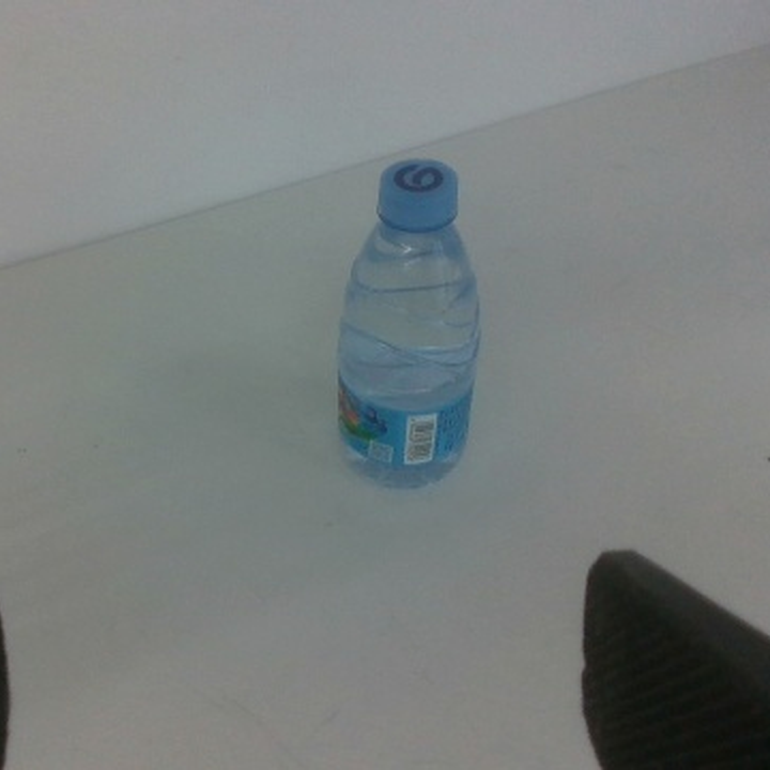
Input: After going 21cm forward, am I still short of the bottle @ (411, 309)?
Output: yep
Input: Estimate how far the bottle @ (411, 309) sits to the left or right of the gripper tips. (Unit: cm) Count right as positive.
Output: 5.3
